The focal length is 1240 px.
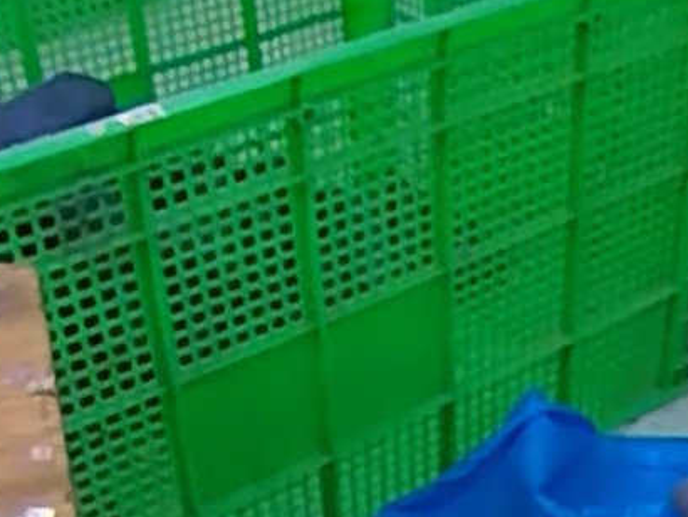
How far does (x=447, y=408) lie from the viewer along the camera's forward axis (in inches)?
49.33

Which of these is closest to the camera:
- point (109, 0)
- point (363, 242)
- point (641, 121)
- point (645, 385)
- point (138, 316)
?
point (138, 316)

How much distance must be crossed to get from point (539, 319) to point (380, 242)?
260mm

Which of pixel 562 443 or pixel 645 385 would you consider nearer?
pixel 562 443

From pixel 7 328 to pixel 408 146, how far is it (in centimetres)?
45.8

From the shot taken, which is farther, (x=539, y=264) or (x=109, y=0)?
(x=109, y=0)

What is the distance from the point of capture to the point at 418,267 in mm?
1131

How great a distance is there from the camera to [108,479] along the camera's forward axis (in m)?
1.046

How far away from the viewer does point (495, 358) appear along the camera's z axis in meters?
1.275

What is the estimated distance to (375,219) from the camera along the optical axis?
108.3cm

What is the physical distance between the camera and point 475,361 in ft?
4.171

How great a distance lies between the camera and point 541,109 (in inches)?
44.95

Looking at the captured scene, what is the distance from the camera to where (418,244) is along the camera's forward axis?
1120 millimetres

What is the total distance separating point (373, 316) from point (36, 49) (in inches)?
24.62

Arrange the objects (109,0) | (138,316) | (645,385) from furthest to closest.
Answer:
1. (109,0)
2. (645,385)
3. (138,316)

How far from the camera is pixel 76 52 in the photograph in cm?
153.1

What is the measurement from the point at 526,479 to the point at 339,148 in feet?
1.256

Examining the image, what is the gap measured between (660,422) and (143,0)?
2.790ft

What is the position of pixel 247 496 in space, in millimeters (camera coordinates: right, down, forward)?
(-88, 217, 1125)

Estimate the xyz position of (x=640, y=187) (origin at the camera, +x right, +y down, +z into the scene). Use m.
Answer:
(0.305, -0.073, 1.279)

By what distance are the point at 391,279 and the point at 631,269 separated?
340mm

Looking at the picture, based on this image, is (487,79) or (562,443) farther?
(562,443)

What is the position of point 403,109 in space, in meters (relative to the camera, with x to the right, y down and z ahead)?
(0.049, -0.122, 1.033)
